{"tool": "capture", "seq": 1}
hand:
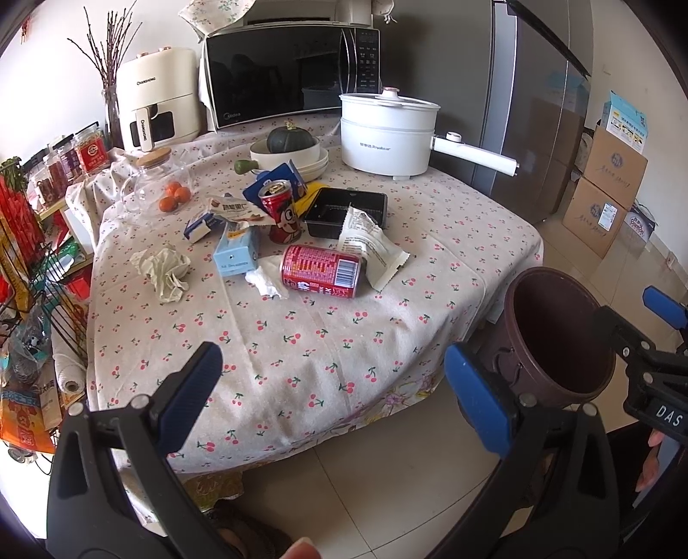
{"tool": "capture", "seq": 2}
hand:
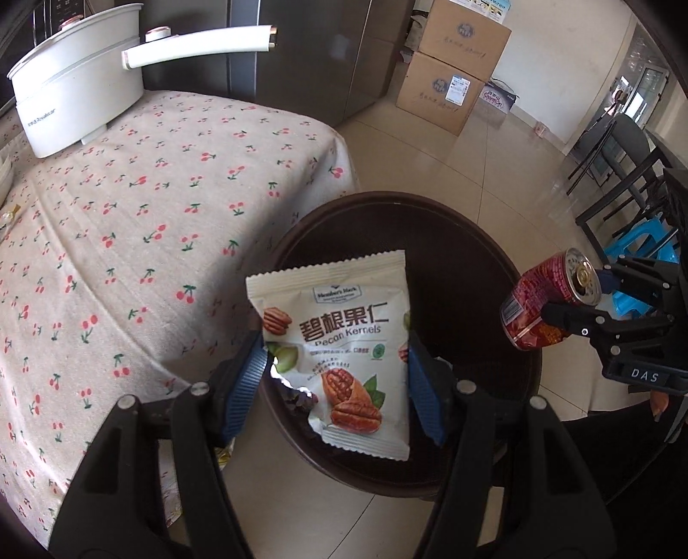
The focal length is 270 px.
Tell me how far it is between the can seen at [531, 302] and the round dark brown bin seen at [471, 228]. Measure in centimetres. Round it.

~11 cm

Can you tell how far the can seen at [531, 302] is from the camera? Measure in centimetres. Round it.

~15 cm

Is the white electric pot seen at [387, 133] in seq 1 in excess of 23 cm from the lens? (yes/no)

Yes

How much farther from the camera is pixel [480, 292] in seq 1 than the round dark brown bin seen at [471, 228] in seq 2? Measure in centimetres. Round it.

6 cm

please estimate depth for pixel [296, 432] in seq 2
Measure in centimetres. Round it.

~13 cm

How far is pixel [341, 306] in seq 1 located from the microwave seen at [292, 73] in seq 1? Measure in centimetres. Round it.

~56 cm

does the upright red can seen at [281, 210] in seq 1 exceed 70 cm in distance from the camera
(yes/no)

No

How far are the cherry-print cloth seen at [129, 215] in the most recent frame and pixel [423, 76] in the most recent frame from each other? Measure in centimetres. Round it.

~117 cm

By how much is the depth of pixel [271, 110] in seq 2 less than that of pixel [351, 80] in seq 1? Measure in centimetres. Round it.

31 cm

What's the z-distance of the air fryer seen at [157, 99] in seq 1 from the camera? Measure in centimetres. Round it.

~45 cm

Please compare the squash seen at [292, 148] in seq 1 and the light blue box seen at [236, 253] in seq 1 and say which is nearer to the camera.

The light blue box

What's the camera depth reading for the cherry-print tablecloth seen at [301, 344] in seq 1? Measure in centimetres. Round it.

~27 cm

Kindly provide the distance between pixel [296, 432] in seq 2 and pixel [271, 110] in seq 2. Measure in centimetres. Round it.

~31 cm

